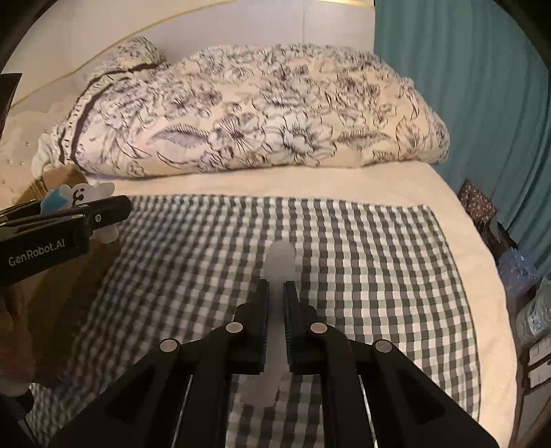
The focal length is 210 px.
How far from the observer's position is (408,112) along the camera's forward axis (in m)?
0.363

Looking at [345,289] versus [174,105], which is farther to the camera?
[174,105]

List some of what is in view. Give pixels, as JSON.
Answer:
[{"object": "pale flat strip", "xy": [281, 258]}]

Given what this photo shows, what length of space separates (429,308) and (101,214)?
31.1 centimetres

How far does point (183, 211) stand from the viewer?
32.5 centimetres

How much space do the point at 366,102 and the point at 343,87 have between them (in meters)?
0.059

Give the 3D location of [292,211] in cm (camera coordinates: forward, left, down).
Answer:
(29.9, -2.5, -2.9)

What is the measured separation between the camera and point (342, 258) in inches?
9.62

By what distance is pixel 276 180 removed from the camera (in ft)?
1.227

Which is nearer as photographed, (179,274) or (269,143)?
(179,274)

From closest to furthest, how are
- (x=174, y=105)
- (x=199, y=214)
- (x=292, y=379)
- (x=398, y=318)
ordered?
(x=292, y=379)
(x=398, y=318)
(x=199, y=214)
(x=174, y=105)

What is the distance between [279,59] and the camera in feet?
1.491

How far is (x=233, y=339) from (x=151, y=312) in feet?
0.632

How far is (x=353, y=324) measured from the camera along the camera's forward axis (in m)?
0.189

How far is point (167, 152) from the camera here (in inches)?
14.10

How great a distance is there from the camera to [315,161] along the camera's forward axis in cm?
39.0

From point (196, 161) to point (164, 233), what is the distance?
0.158 metres

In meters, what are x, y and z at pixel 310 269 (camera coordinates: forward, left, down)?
(0.240, -0.040, 0.043)
